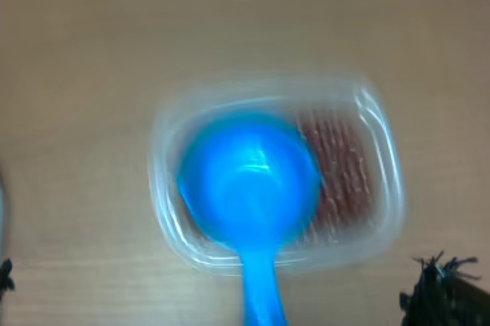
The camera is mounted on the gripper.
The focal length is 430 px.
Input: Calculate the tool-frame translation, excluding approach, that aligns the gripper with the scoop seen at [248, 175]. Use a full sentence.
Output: Shift 28 mm right and 87 mm down.
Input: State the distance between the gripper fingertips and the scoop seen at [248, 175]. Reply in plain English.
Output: Distance from the fingertips to the scoop seen at [248, 175]: 221 mm.
